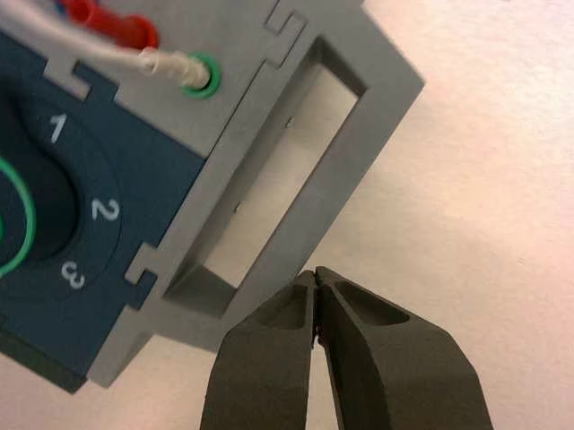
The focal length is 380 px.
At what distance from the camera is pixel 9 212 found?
0.12 metres

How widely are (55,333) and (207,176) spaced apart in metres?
0.09

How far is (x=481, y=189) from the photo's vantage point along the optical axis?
209mm

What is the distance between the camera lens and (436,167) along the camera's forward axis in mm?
209

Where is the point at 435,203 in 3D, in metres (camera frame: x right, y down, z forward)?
(0.083, -0.006, 0.212)

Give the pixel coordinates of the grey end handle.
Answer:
(336, 179)

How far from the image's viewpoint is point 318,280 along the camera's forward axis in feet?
0.41

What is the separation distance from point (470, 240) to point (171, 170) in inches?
6.64

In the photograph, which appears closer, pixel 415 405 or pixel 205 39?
pixel 415 405

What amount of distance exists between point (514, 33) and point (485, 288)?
138 mm

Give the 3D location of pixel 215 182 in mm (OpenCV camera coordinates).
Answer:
(-24, -11, 130)

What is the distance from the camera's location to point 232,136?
12.5 cm

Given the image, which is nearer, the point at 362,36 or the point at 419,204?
the point at 362,36

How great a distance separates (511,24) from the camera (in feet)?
0.63

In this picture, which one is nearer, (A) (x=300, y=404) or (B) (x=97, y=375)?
(A) (x=300, y=404)

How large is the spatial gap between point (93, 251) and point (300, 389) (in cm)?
10.0

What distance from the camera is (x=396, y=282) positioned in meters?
0.22

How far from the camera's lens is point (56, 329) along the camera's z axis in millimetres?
145
